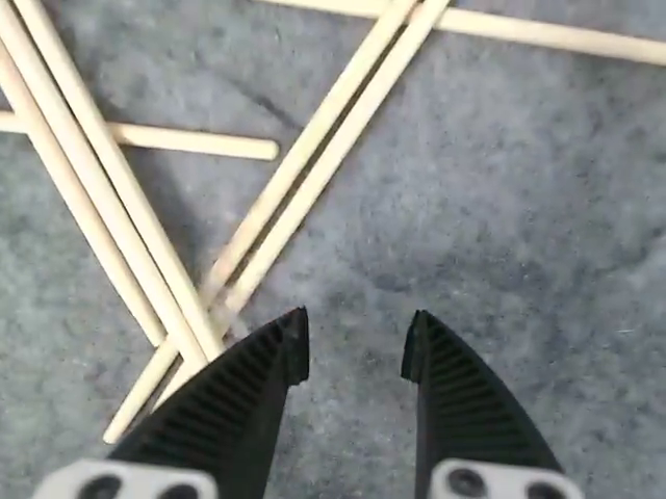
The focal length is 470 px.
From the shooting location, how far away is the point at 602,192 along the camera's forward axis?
0.472 ft

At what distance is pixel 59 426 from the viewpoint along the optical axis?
0.144 m

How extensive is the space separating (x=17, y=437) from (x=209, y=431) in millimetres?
99

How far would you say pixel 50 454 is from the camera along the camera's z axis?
5.73 inches

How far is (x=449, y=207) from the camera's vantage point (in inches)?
5.59

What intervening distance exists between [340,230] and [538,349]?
7.3 cm

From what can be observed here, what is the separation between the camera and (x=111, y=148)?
12.5 centimetres

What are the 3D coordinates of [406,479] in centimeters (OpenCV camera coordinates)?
(2.1, 7.5, 15.3)

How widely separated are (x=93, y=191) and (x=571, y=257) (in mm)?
140

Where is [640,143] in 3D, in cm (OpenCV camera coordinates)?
(9.0, -3.2, 14.2)

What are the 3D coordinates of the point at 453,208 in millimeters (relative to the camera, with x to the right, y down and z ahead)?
(33, -13, 142)

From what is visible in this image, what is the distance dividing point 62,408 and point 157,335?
0.039m

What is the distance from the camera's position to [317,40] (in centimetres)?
13.3

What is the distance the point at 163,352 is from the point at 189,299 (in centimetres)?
2.1

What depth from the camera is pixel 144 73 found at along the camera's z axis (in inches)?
5.17

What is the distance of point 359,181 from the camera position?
0.457 feet

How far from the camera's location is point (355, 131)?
0.426ft

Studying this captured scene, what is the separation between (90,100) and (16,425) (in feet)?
0.332

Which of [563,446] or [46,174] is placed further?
[563,446]
